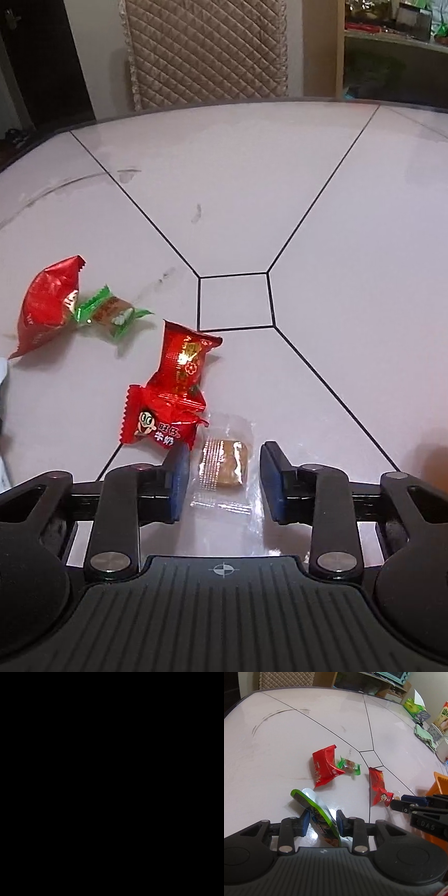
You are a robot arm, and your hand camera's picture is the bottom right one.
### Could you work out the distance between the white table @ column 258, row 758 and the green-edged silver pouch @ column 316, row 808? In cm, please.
Best guess: 14.6 cm.

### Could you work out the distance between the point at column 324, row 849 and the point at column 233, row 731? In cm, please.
Best guess: 29.9 cm.

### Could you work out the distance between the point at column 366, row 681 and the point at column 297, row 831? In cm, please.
Best guess: 154.7 cm.

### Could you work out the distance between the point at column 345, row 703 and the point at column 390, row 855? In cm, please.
Best guess: 43.9 cm.

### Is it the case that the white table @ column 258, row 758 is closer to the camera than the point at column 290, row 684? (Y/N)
Y

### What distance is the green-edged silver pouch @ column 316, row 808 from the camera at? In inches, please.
It's about 5.4 in away.

